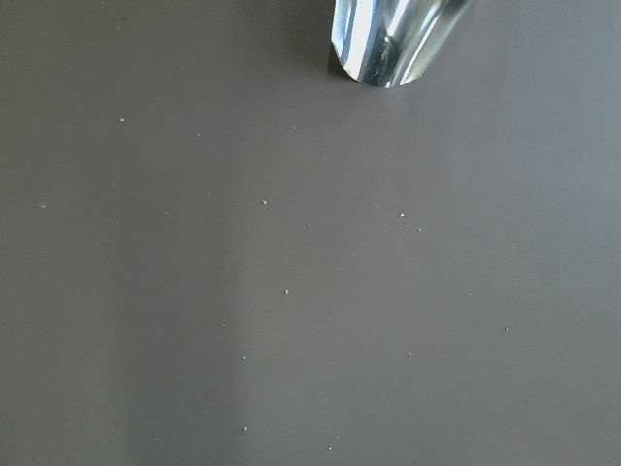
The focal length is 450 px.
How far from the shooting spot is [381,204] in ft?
1.10

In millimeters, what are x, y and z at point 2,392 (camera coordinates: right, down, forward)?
(-234, 122, 337)

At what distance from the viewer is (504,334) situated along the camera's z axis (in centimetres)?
34.5

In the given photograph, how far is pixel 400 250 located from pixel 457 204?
0.06 metres

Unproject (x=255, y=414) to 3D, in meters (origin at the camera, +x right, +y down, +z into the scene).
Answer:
(-0.043, 0.140, 0.344)

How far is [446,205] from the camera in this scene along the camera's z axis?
1.101 ft

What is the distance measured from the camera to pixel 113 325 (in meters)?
0.34

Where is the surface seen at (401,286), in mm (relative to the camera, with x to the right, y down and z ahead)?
(68, 42, 340)

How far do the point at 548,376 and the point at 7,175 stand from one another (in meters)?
0.43

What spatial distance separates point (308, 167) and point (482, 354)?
0.20m

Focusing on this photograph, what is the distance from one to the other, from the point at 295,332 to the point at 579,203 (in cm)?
23.6

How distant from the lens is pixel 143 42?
319mm

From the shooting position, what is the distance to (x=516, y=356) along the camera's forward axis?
0.35m

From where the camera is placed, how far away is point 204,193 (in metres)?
0.33

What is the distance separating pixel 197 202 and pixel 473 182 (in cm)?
20.5

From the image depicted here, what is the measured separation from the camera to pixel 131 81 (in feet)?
1.05

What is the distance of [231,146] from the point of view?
1.073ft

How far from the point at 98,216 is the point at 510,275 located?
12.24 inches

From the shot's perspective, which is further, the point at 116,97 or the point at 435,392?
the point at 435,392

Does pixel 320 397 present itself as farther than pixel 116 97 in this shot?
Yes
